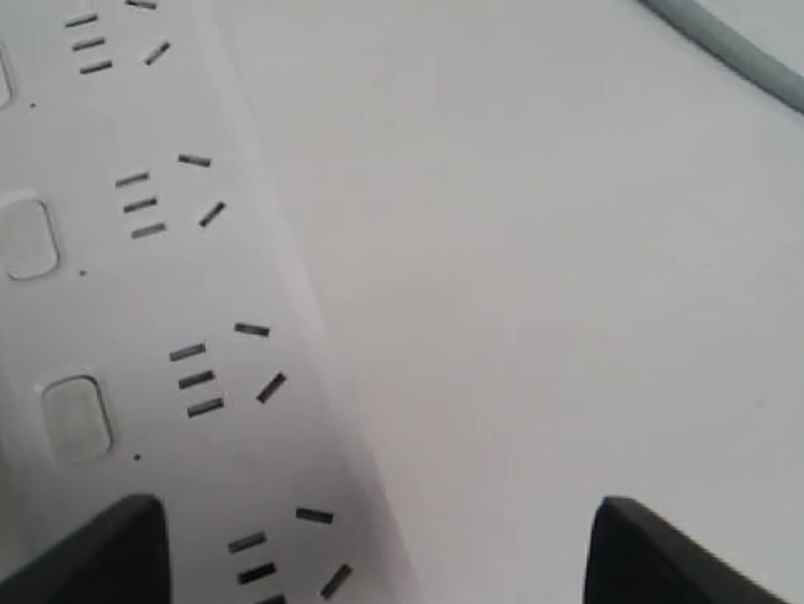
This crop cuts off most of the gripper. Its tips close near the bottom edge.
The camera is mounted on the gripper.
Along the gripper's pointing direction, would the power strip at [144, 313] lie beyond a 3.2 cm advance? yep
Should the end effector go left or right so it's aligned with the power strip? left
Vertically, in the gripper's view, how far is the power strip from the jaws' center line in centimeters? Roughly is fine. 2 up
